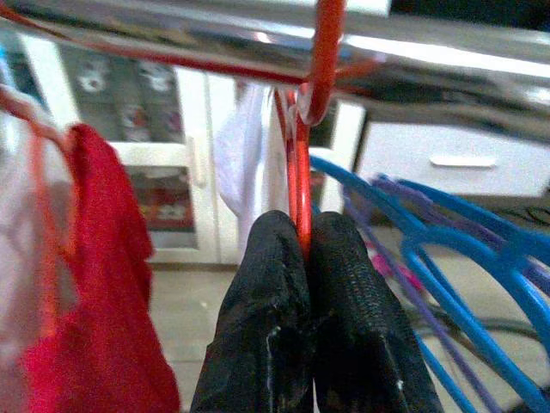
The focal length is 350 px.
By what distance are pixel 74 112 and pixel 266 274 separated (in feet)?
3.008

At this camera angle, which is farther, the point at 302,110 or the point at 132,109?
the point at 132,109

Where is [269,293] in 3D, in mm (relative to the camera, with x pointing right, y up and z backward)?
(0, -16, -61)

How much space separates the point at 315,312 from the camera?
0.067 meters

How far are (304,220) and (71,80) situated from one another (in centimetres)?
90.3

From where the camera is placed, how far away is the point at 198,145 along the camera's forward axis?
871 mm

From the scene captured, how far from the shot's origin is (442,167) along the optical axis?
907 mm

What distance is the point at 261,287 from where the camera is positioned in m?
0.063

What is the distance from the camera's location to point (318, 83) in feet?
0.276

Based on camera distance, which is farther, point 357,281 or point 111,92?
point 111,92

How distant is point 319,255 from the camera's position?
0.076m

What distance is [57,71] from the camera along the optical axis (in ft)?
2.450

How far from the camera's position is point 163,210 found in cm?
105.9

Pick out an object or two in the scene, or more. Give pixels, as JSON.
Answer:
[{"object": "red hanger", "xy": [303, 201]}]

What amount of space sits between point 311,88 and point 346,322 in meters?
0.057

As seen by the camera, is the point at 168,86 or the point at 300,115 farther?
the point at 168,86

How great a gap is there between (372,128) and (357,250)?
0.815m

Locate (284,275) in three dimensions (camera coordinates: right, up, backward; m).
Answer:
(0.002, -0.014, -0.065)
